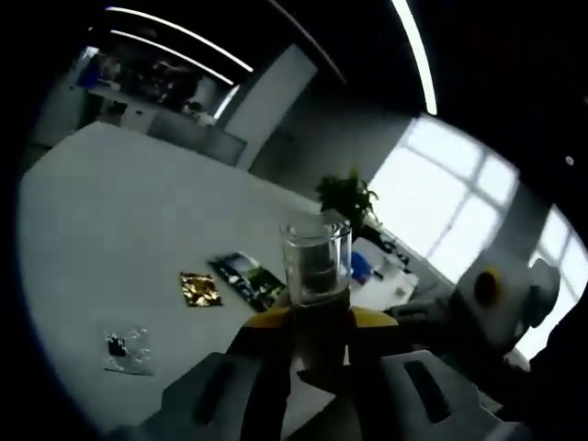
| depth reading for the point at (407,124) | 2.24m |
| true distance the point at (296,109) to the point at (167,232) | 3.58m |
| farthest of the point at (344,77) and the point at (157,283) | the point at (344,77) |
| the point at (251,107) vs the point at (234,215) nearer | the point at (234,215) |
